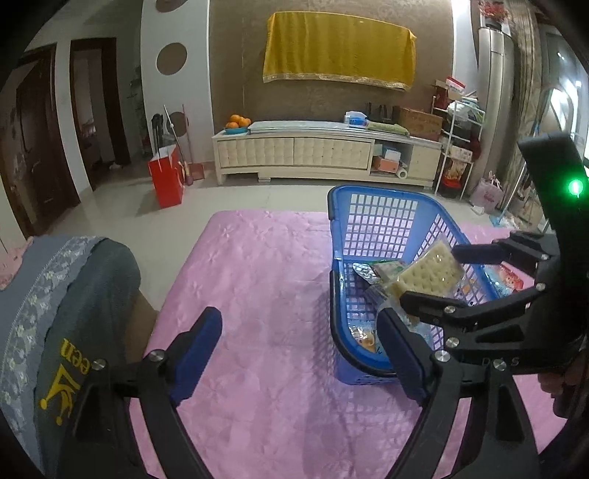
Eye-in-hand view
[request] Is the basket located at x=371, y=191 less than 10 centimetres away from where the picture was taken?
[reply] No.
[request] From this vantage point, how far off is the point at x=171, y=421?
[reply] About 4.1 centimetres.
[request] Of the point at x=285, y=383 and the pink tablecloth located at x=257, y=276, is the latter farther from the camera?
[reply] Yes.
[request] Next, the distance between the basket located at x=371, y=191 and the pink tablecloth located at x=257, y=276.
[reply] About 22.2 centimetres.
